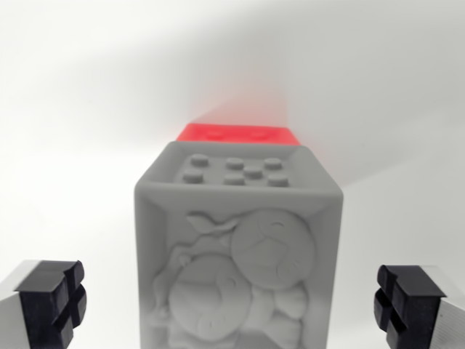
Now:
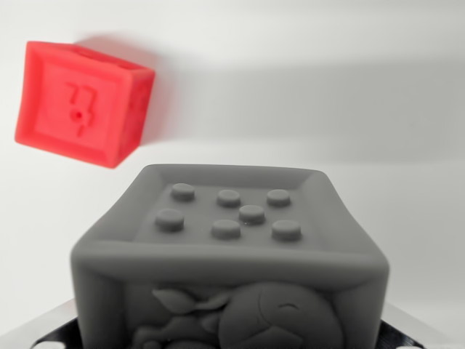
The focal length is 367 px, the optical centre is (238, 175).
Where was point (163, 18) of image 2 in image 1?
[289, 66]
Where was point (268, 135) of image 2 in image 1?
[437, 167]
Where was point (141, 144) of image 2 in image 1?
hidden
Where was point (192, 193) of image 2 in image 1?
moved
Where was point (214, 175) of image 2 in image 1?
moved
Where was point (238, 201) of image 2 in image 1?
moved
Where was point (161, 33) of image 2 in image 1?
[289, 83]
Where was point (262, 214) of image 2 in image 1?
moved
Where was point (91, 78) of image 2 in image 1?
hidden
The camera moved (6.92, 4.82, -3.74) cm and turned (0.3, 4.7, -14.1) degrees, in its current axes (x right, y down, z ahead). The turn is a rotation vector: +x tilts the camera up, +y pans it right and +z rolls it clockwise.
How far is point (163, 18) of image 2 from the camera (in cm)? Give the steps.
Match in image 1: (289, 66)
Lens distortion: small
Without the rotation = (289, 66) rotated by (-0.3, -4.7, 14.1) degrees = (283, 81)
Shift in x = 283 - 163 = 120 px
Pixels from centre = 283 - 238 = 45 px
Depth = (focal length × move right - pixels from centre × move ahead) / shift = (367 × 6.92 - 45 × (-3.74)) / 120 = (2539.64 - (-168.3)) / 120 = 2707.94 / 120 = 22.6 cm
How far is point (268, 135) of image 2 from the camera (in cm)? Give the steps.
Match in image 1: (437, 167)
Lens distortion: small
Without the rotation = (437, 167) rotated by (-0.3, -4.7, 14.1) degrees = (396, 212)
Shift in x = 396 - 268 = 128 px
Pixels from centre = 396 - 238 = 158 px
Depth = (focal length × move right - pixels from centre × move ahead) / shift = (367 × 6.92 - 158 × (-3.74)) / 128 = (2539.64 - (-590.92)) / 128 = 3130.56 / 128 = 24.5 cm
